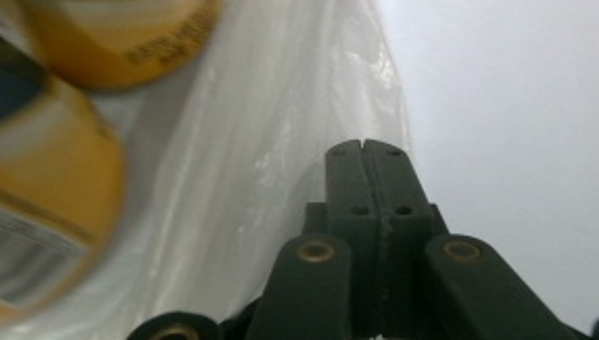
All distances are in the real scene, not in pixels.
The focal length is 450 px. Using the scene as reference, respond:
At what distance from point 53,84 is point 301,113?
0.196 ft

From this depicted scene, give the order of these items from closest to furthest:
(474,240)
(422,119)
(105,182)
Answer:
(474,240) → (105,182) → (422,119)

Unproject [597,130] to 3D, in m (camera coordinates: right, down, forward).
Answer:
(0.083, -0.011, 0.121)

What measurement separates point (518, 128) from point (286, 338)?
0.096 metres

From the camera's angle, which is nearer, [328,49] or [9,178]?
[9,178]

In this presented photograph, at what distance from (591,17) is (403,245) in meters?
0.108

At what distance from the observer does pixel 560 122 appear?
12.2cm

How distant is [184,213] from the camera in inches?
4.52

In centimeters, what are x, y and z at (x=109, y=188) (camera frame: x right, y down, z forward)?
(-4.3, 0.4, 10.4)

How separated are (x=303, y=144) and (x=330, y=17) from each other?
0.045 metres

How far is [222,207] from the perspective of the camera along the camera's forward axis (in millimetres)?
116

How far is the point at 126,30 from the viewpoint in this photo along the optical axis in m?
0.106

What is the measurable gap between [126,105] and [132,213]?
0.100 ft

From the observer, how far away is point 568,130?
12.1cm

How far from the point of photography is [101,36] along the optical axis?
0.343 ft

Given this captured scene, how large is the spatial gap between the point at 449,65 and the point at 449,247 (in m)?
0.073

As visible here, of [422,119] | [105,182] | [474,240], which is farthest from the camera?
[422,119]

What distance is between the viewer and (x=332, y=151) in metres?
0.097

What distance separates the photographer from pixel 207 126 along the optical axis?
122 millimetres

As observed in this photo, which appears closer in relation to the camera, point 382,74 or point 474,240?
point 474,240

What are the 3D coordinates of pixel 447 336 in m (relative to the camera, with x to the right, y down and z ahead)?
(0.022, 0.024, 0.066)

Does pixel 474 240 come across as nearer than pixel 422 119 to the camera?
Yes

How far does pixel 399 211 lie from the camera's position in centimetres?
8.1
